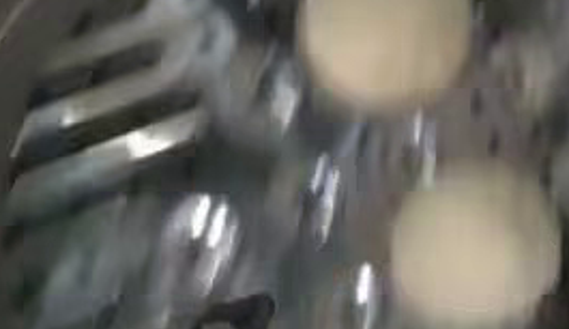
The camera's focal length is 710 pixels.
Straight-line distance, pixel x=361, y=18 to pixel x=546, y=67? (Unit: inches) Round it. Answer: 4 inches.
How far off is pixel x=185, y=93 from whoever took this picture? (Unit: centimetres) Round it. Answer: 31 centimetres.
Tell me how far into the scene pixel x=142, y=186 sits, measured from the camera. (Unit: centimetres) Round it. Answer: 30 centimetres.
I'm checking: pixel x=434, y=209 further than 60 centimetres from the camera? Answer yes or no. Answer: No.
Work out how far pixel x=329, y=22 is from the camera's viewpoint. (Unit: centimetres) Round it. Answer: 29 centimetres.
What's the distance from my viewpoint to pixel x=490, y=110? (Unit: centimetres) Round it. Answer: 32 centimetres.
